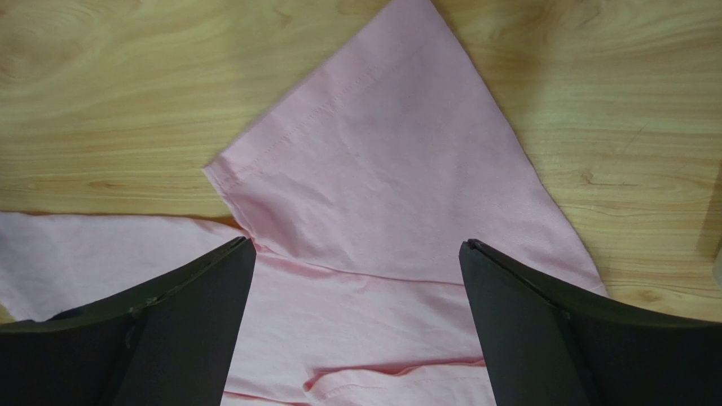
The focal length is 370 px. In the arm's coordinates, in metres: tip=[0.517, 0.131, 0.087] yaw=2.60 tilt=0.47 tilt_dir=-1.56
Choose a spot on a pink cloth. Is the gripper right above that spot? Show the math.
Pink cloth: pixel (377, 172)
Where the gripper would land: (387, 178)
Gap right in the picture ~ -0.006 m
Gap up in the picture ~ 0.002 m
Picture right, in the arm's axes = (cos(yaw), sin(yaw)) = (cos(2.60), sin(2.60)) = (-0.857, 0.516)
Picture up, in the arm's axes = (-sin(yaw), cos(yaw)) = (-0.516, -0.857)
Move = gap right * picture right + gap up * picture up = -0.006 * (-0.857, 0.516) + 0.002 * (-0.516, -0.857) = (0.004, -0.005) m
Target = tip + move = (0.517, 0.131) + (0.004, -0.005) = (0.521, 0.126) m
Length of the move = sqrt(0.004**2 + (-0.005)**2) = 0.006 m
Lined up (within 0.02 m)? 0.006 < 0.02, so yes
